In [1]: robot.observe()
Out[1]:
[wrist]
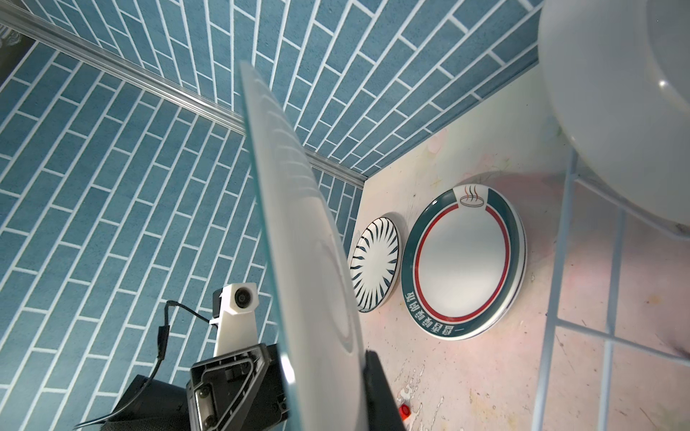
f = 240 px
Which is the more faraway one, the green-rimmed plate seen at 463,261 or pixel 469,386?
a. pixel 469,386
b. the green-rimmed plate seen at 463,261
b
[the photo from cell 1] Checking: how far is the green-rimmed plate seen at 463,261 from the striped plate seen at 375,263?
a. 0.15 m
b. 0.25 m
b
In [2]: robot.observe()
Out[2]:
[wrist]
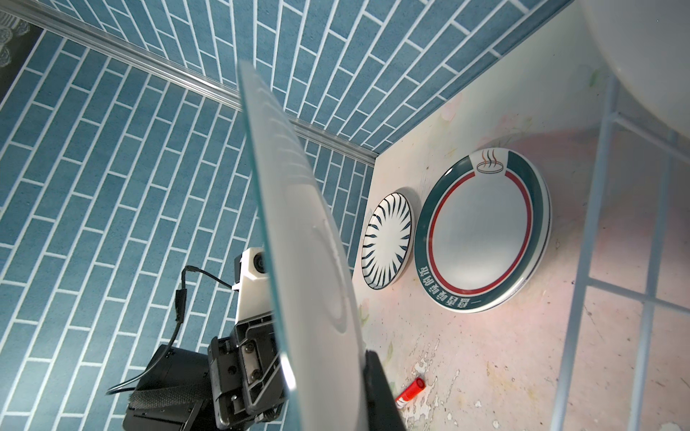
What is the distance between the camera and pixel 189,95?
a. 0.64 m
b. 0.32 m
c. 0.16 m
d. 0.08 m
a
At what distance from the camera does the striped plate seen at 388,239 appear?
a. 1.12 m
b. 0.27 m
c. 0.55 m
c
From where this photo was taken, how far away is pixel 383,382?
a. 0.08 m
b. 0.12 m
a
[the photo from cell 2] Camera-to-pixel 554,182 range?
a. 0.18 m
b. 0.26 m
b
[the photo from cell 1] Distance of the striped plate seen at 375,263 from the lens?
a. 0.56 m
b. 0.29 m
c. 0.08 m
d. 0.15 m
a
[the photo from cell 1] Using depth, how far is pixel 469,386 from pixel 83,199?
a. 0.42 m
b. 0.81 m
b
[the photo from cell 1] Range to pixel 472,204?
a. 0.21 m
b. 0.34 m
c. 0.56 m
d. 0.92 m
b
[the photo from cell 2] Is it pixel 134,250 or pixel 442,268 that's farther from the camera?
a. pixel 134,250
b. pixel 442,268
a
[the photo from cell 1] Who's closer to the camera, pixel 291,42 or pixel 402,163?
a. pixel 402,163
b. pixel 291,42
b
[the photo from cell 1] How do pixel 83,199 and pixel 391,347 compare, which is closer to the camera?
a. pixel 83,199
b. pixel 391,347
b
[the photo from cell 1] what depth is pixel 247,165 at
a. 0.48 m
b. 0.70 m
b
